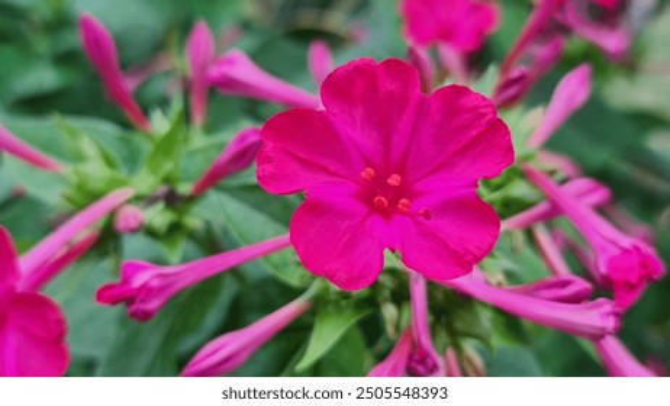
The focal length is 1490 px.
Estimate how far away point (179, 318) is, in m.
0.207
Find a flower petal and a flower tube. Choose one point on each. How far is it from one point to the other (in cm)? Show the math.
Flower petal: at (373, 105), depth ≈ 16.5 cm
Flower tube: at (176, 277), depth ≈ 18.2 cm
Offset in the image plane ≈ 3.1 cm
Depth offset = 18.2 - 16.5 = 1.7 cm
Total distance = √(offset in the image plane² + depth offset²) = √(3.1² + 1.7²) = 3.5 cm
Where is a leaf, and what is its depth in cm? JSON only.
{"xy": [328, 332], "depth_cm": 18.3}
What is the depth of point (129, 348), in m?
0.206
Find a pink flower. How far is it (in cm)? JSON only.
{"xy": [386, 173], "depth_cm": 17.2}
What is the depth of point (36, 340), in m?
0.174
